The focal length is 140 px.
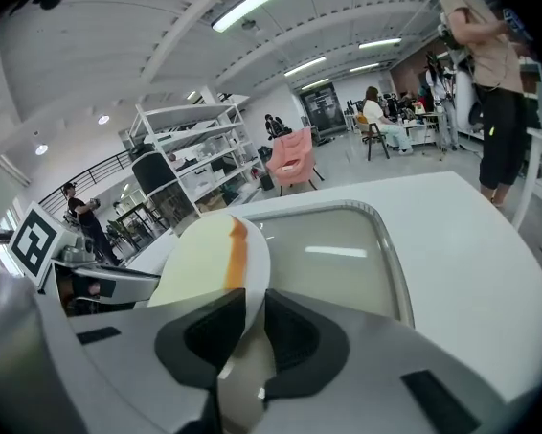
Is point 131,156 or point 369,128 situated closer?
point 131,156

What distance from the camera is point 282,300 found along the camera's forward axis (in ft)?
0.273

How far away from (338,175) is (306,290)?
2.441 meters

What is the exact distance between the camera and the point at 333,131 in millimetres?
5572

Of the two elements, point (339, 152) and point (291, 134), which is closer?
point (291, 134)

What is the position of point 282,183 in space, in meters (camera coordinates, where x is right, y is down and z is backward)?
(0.160, -0.477, -2.030)

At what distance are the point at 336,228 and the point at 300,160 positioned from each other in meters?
1.947

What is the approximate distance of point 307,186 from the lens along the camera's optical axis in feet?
7.416

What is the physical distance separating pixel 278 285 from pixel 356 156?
333.0 centimetres

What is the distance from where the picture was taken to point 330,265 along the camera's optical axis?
0.133m

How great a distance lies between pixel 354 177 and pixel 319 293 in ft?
7.427

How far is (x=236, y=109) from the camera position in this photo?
8.134 feet

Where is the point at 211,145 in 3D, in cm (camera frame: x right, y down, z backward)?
(-94.4, -116.3, -206.0)

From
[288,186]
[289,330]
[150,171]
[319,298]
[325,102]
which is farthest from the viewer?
[325,102]

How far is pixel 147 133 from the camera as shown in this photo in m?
1.519

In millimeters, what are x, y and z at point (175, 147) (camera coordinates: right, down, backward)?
(-1367, -1030, -1719)

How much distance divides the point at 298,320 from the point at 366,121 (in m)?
2.923

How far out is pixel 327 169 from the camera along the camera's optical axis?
2622 mm

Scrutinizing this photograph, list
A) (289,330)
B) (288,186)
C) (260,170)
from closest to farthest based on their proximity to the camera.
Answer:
(289,330) → (288,186) → (260,170)

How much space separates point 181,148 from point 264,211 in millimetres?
2452

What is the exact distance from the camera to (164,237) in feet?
1.405

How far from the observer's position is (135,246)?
198.6 centimetres

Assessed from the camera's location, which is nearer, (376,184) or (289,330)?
(289,330)
